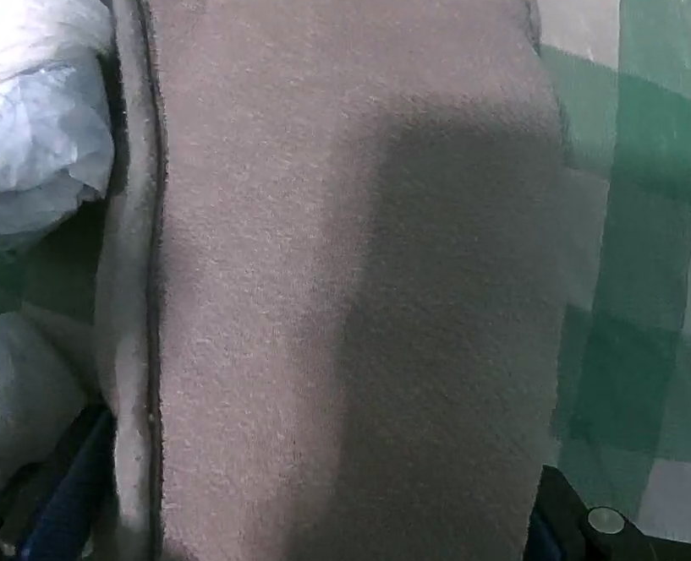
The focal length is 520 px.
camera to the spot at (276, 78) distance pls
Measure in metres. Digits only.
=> 0.093
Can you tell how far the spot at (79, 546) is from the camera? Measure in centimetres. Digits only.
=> 7.8
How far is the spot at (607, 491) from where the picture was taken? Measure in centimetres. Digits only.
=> 12.1
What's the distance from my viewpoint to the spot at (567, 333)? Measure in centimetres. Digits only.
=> 12.6
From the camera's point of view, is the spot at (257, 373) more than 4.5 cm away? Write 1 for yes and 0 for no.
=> 1
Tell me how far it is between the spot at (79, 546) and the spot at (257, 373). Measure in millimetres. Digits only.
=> 49
